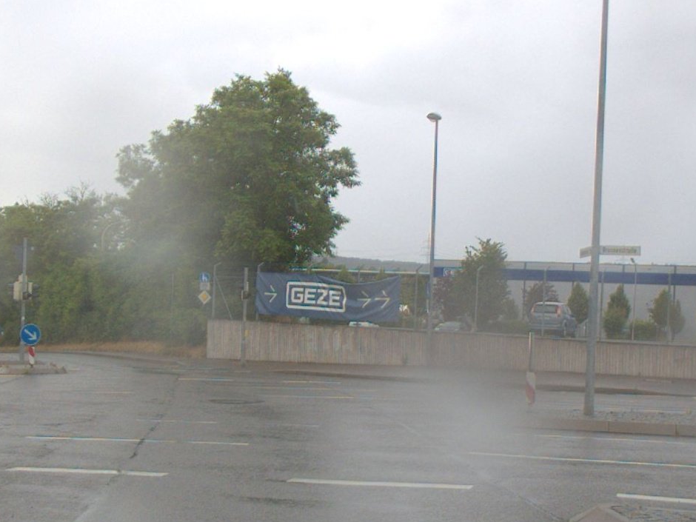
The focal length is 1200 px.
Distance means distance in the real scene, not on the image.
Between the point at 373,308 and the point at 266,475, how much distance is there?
2966 cm

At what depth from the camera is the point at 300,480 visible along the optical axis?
38.4ft

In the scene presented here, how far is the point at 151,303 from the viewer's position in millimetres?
62713

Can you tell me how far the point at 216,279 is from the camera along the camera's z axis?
154 feet

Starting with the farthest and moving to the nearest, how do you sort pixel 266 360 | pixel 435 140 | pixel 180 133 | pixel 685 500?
pixel 180 133 → pixel 266 360 → pixel 435 140 → pixel 685 500

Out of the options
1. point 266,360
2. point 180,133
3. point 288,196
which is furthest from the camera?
point 180,133

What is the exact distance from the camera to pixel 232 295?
5029 centimetres

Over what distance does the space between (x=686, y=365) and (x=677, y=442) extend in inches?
717

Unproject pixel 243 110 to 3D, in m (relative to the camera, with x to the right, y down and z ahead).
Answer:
(-4.21, -5.79, 48.54)

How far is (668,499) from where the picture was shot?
1075cm

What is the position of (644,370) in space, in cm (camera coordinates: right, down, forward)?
(868, 305, 3499)

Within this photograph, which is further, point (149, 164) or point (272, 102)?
point (149, 164)

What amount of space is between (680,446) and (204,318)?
34.6 m

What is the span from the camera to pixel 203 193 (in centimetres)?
5145

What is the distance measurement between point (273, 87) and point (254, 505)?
39.5 m

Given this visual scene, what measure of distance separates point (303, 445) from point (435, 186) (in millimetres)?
24829

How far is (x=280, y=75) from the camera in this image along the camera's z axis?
164ft

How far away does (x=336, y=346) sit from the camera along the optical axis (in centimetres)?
4233

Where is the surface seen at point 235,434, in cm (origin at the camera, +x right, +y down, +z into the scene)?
(-159, 235, 1692)

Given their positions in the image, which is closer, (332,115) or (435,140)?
(435,140)

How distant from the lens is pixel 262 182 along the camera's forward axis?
48.2 m

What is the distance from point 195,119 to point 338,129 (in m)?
6.05

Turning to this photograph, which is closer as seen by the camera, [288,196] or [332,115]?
[288,196]
